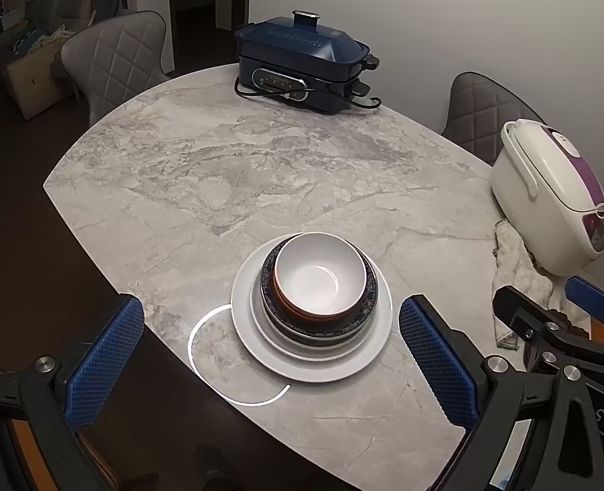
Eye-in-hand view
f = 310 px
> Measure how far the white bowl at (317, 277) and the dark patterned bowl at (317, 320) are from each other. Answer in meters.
About 0.066 m.
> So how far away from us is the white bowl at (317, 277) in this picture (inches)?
About 17.5 in.
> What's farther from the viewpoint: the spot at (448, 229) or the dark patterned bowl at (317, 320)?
The spot at (448, 229).
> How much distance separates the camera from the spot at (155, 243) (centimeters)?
About 50.8 cm.
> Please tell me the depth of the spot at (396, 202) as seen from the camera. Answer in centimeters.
About 63.3 cm.
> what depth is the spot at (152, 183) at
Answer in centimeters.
About 57.3 cm.
